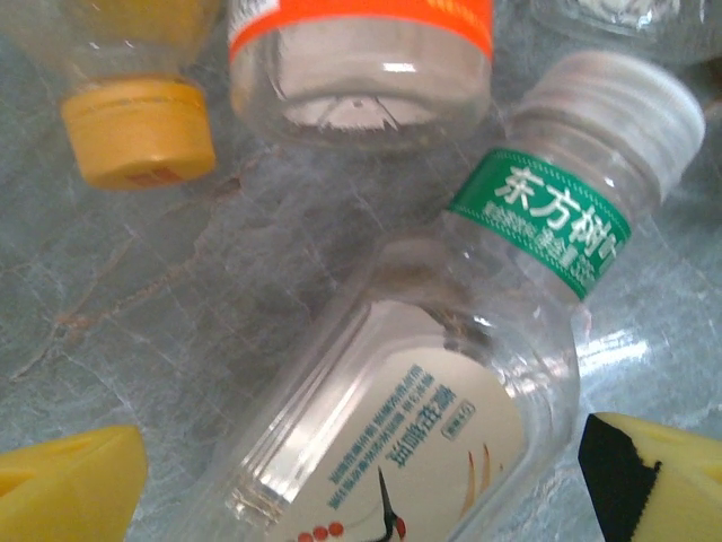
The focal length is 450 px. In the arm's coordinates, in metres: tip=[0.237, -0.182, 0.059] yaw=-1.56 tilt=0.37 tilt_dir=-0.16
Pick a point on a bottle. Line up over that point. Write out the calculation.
Bottle: at (367, 73)
Where the gripper would land: (361, 436)
Offset right in the image ≈ 0.002 m
Offset up in the image ≈ 0.071 m
Image right, in the arm's axes = (cos(yaw), sin(yaw)) = (cos(-1.56), sin(-1.56)) = (0.011, -1.000)
Image up, in the arm's axes = (-sin(yaw), cos(yaw)) = (1.000, 0.011)
Move = offset right * image right + offset up * image up = 0.002 * (0.011, -1.000) + 0.071 * (1.000, 0.011) = (0.071, -0.001) m
Target = tip + move = (0.237, -0.182) + (0.071, -0.001) = (0.308, -0.183) m
Distance to move = sqrt(0.071^2 + (-0.001)^2) = 0.071 m
Already lined up (within 0.02 m)? 0.071 >= 0.02, so no
